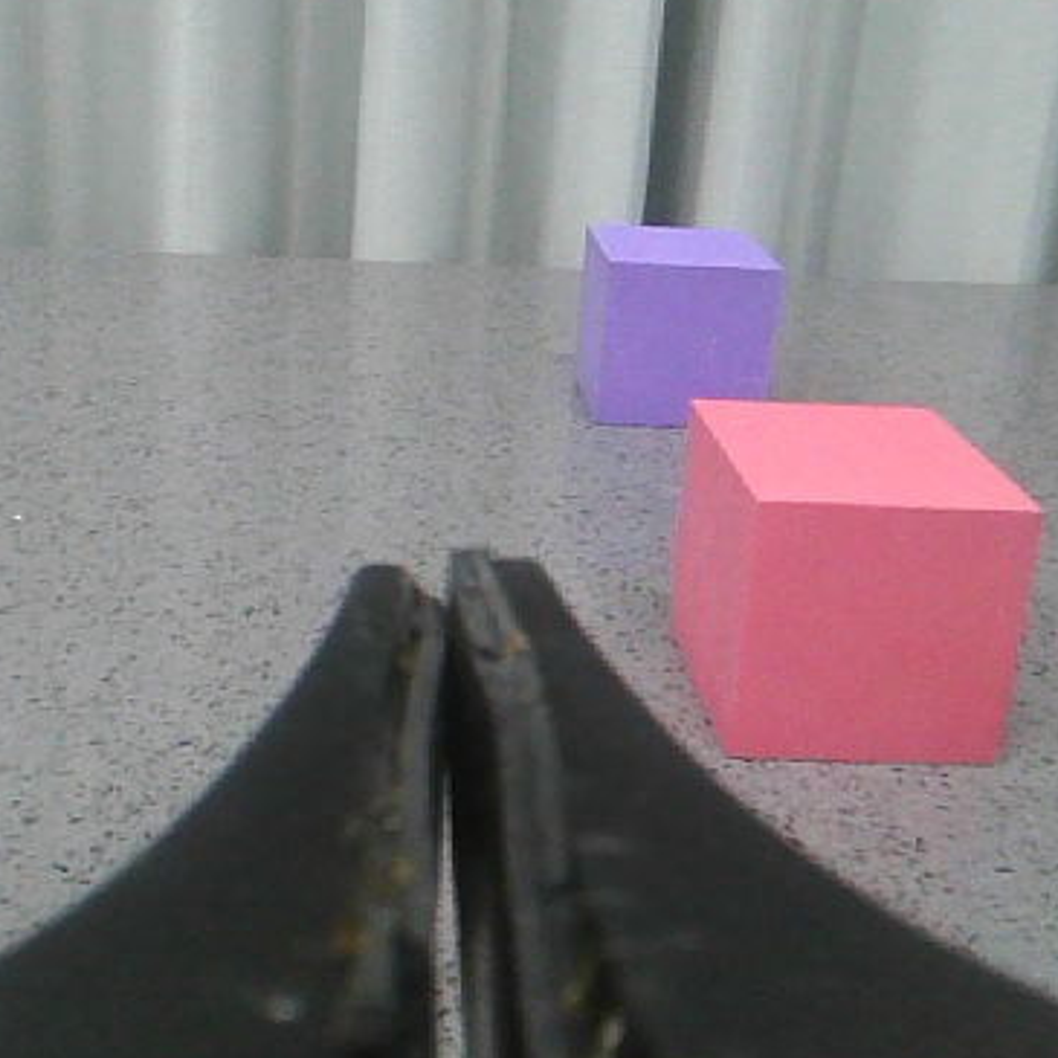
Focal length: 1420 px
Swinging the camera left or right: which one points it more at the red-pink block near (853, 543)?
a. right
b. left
a. right
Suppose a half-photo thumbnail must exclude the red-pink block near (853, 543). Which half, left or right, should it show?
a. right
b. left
b. left
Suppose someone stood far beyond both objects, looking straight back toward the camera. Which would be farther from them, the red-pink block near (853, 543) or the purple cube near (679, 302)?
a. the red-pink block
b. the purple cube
a. the red-pink block
